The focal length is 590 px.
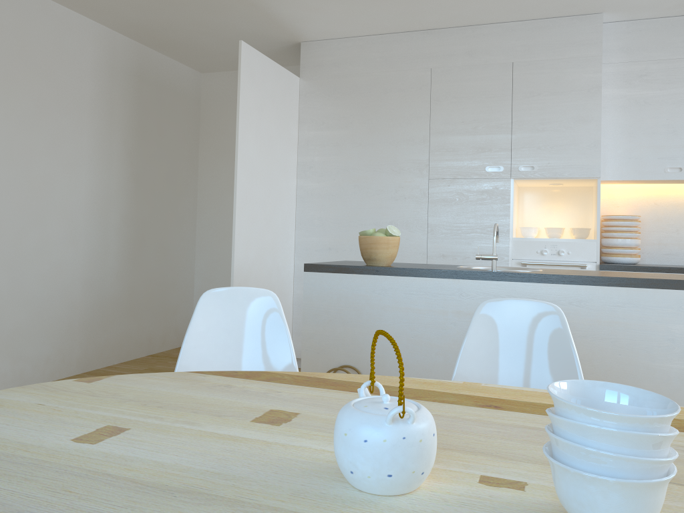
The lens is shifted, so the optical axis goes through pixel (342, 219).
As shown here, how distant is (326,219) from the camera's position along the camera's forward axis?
15.6ft

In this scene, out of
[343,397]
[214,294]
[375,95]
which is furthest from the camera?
[375,95]

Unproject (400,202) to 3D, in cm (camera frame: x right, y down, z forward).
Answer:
(45, -13, 456)

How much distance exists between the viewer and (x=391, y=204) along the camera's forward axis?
15.1 feet

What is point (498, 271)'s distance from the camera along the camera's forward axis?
8.49ft

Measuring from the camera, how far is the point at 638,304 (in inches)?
92.9

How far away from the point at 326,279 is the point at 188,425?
5.80 feet

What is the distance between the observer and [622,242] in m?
4.30

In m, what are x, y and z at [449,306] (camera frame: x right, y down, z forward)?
(0.48, 0.38, 2.61)

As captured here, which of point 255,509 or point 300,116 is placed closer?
point 255,509

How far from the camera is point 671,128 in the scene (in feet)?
13.5

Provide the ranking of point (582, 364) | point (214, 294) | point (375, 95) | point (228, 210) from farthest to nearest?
point (228, 210) → point (375, 95) → point (582, 364) → point (214, 294)

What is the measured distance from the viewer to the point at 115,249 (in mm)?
4816

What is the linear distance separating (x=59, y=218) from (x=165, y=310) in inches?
59.5

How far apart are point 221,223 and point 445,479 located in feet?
16.8

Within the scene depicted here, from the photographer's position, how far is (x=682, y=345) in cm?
230

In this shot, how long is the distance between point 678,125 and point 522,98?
107cm

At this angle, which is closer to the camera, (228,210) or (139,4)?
(139,4)

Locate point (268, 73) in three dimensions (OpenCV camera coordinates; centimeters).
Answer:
(-54, -108, 438)

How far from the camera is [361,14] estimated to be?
4.28 m

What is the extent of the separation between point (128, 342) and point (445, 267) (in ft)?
10.6

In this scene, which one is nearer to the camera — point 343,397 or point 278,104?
point 343,397

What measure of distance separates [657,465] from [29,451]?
89cm
